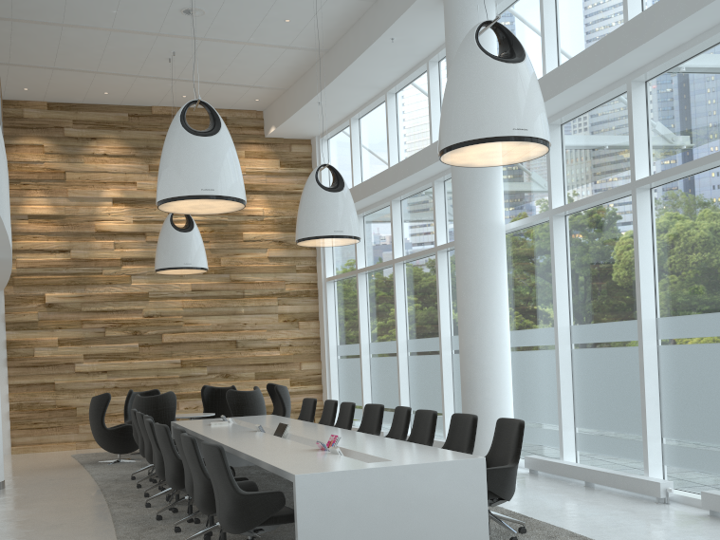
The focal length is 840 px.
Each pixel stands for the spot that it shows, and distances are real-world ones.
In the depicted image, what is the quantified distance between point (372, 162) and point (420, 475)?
1039 cm

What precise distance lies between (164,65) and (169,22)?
1888mm

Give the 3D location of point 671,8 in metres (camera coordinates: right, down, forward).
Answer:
(2.71, -2.26, 7.66)

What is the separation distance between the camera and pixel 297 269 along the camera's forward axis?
1762 cm

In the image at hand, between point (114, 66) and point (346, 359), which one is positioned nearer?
point (114, 66)

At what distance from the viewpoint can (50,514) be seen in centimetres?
874

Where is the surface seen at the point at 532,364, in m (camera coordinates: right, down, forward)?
(2.24, 1.23, 10.91)

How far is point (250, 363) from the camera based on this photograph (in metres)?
17.0

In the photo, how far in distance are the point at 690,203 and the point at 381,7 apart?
238 inches

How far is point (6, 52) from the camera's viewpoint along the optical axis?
13.9 meters

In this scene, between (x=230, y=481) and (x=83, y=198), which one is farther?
(x=83, y=198)

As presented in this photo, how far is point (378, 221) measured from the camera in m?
15.6

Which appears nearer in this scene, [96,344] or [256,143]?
[96,344]

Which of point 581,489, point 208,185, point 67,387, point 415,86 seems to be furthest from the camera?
point 67,387

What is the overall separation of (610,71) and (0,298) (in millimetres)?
11909

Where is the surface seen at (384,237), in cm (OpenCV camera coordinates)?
(44, -57, 1537)

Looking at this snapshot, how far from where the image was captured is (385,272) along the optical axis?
15337mm

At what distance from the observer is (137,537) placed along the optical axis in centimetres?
730

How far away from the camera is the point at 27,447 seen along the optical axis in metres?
15.6

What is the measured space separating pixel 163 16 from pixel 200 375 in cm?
703

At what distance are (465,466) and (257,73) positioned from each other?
10.9 meters

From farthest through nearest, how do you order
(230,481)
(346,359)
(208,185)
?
1. (346,359)
2. (208,185)
3. (230,481)

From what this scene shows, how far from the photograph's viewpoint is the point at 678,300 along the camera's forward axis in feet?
27.3
